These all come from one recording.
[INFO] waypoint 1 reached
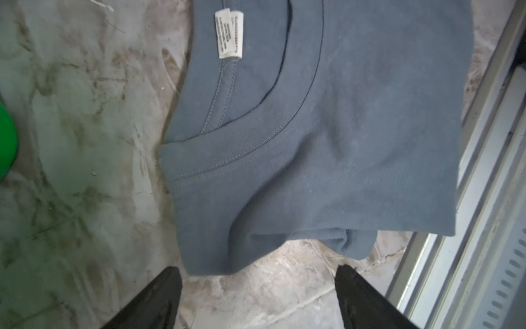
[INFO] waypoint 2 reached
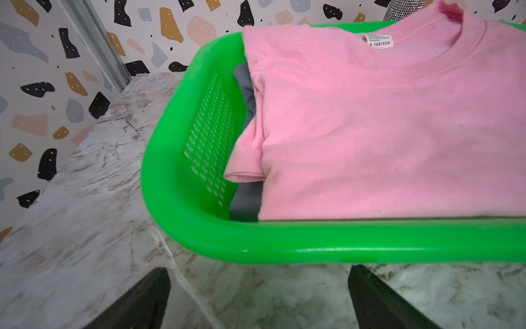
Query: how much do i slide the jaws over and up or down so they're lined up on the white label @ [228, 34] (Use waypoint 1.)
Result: Left by 0.9 inches; up by 4.3 inches
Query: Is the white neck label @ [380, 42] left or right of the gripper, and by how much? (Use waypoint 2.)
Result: Right by 5.3 inches
